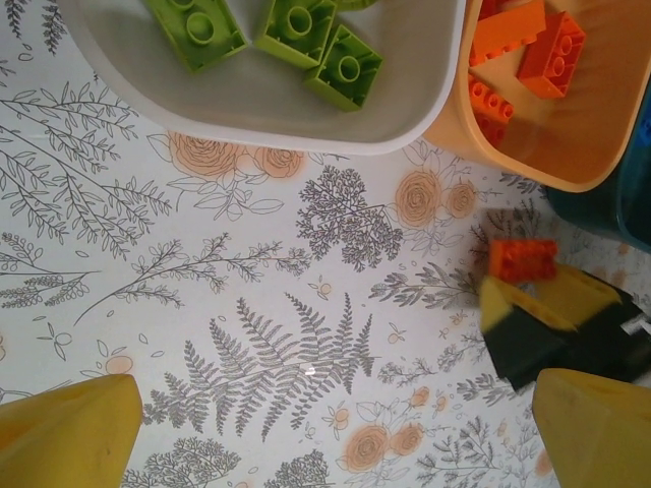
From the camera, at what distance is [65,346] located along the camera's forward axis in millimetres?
197

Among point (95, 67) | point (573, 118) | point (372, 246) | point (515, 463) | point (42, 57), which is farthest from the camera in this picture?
point (515, 463)

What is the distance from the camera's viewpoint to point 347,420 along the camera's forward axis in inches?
11.46

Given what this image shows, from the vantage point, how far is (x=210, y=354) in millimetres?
233

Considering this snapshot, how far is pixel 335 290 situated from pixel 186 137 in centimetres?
13.0

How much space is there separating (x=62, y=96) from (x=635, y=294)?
0.56 metres

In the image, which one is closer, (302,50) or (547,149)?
(302,50)

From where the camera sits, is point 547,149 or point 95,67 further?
point 547,149

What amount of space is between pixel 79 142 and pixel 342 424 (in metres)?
0.24

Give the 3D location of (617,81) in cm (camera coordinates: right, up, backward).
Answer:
(20.2, 11.4, -27.5)

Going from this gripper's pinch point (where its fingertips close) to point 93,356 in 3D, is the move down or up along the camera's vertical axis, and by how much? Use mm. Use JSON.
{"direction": "down", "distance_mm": 24}

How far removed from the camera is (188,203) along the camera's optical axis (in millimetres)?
210

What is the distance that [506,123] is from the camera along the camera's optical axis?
0.889 feet

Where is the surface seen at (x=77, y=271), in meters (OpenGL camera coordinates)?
(-0.123, -0.013, -0.193)

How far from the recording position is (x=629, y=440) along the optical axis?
0.213 ft

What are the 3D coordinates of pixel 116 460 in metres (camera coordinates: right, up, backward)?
(-0.046, -0.047, -0.085)

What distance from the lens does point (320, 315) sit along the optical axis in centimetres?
26.2

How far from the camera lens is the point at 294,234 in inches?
9.53

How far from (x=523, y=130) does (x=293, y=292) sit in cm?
21.9

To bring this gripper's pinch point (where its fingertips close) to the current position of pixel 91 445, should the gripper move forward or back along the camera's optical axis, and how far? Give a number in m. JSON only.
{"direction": "back", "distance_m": 0.017}

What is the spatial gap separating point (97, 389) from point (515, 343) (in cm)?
24.7

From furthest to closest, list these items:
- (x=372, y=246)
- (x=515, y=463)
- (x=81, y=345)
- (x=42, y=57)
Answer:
(x=515, y=463) → (x=372, y=246) → (x=81, y=345) → (x=42, y=57)

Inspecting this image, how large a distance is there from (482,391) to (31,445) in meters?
0.36

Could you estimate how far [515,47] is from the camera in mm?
251

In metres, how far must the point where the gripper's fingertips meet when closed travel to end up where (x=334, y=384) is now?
0.20

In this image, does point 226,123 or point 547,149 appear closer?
point 226,123

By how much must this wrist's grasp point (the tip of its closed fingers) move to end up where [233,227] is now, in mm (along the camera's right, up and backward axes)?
(-56, 44, -130)
